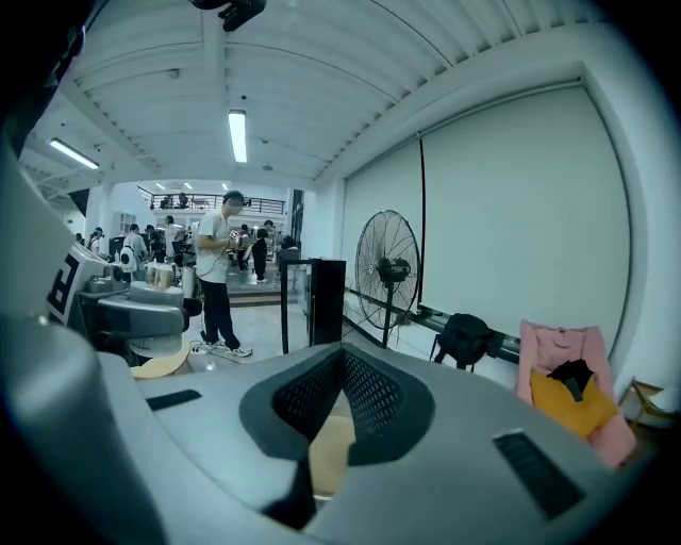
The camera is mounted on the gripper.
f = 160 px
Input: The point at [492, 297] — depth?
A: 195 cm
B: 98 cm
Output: B
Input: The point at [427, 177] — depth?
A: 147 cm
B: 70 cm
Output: A
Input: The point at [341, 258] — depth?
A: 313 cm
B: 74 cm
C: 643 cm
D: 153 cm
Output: A
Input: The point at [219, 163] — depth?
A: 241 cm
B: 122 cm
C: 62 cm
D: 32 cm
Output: A
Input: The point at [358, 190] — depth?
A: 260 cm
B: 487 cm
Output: A
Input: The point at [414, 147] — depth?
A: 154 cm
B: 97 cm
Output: A
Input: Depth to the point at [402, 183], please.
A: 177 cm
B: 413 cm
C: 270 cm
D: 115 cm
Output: A
